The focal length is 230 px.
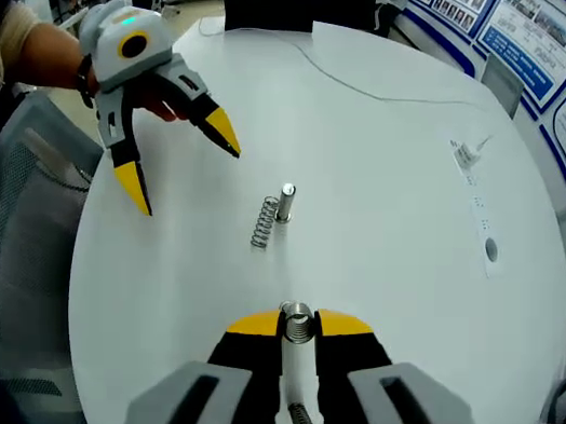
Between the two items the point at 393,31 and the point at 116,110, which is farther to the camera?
the point at 393,31

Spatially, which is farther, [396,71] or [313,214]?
[396,71]

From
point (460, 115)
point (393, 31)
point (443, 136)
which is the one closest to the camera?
point (443, 136)

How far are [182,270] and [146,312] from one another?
0.061 meters

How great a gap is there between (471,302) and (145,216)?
0.420 m

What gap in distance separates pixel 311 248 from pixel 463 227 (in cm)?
23.8

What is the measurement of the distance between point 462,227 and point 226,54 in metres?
0.518

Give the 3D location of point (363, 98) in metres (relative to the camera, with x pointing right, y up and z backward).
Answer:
(0.136, 0.196, -0.340)

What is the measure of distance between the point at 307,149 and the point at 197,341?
9.80 inches

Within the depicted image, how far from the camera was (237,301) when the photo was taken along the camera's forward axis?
0.646 feet

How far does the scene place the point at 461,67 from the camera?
1580 millimetres

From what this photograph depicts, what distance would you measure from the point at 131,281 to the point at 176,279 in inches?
2.14

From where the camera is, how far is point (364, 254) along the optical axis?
0.228m

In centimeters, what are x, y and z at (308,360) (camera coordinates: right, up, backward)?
(2.1, -14.0, -17.9)

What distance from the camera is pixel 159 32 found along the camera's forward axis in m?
0.122

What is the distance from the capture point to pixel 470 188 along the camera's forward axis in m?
0.290

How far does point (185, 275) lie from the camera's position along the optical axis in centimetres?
20.1

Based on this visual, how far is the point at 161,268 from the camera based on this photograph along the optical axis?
0.200 metres

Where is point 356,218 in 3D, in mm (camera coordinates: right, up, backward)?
(82, -8, -244)

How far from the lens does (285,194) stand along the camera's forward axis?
0.184m

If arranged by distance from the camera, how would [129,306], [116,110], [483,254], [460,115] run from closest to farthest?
1. [116,110]
2. [129,306]
3. [483,254]
4. [460,115]

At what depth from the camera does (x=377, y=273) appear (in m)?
0.220

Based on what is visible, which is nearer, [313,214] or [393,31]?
[313,214]
